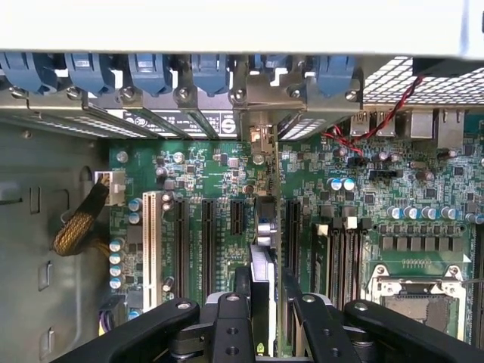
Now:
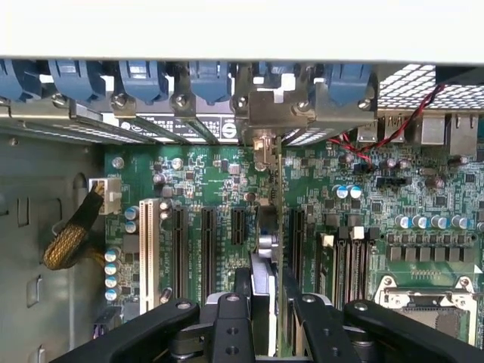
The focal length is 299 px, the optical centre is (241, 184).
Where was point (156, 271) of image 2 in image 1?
[158, 260]
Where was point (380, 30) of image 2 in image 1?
[356, 27]
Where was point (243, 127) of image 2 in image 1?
[240, 118]
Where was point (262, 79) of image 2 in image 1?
[257, 72]
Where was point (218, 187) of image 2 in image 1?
[217, 180]
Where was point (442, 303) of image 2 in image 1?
[432, 291]
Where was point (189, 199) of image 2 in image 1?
[190, 191]
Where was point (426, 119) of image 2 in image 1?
[415, 114]
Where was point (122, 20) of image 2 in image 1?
[136, 18]
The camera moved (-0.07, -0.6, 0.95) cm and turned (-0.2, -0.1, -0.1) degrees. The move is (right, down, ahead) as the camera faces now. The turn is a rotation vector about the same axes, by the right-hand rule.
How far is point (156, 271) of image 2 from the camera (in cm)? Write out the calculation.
In image 1: (158, 260)
Lens distortion: small
Without the rotation = (158, 260) rotated by (0.2, 0.1, 0.1) degrees = (159, 259)
Parallax in y = 259 - 271 = -12 px
Pixels from centre = 259 - 184 = 75 px
Depth = (focal length × move down - pixels from centre × move ahead) / parallax = (299 × (-0.6) - 75 × 0.95) / (-12) = (-179.4 - 71.25) / (-12) = -250.65 / (-12) = 20.9 cm
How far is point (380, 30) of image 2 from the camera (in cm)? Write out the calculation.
In image 1: (356, 27)
Lens distortion: small
Without the rotation = (356, 27) rotated by (0.2, 0.1, 0.1) degrees = (357, 26)
Parallax in x = 357 - 380 = -23 px
Pixels from centre = 357 - 241 = 116 px
Depth = (focal length × move right - pixels from centre × move ahead) / parallax = (299 × (-0.07) - 116 × 0.95) / (-23) = (-20.93 - 110.2) / (-23) = -131.13 / (-23) = 5.7 cm
